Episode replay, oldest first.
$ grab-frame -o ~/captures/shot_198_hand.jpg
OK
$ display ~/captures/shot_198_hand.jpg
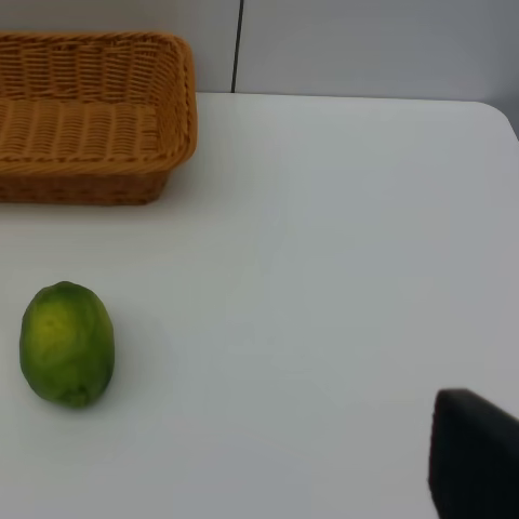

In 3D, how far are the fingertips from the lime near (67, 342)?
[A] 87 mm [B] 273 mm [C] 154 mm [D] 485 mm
[B] 273 mm
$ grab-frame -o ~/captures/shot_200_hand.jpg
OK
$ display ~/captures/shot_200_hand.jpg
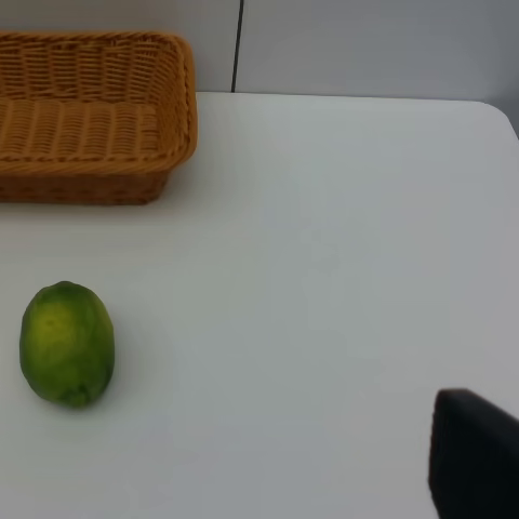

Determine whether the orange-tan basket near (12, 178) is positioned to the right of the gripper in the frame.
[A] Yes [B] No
[B] No
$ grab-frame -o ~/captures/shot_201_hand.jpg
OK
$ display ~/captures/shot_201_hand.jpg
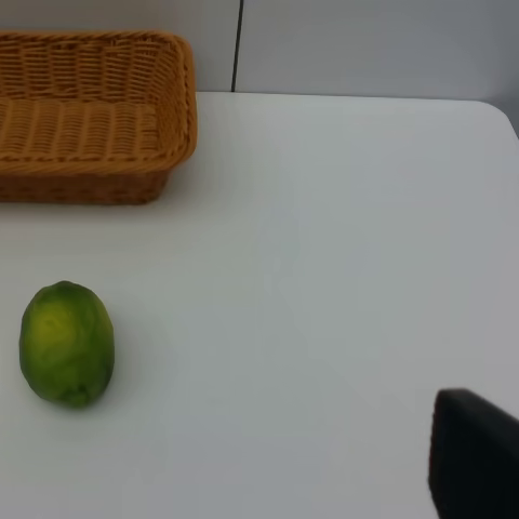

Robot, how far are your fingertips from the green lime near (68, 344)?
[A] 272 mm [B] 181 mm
[A] 272 mm
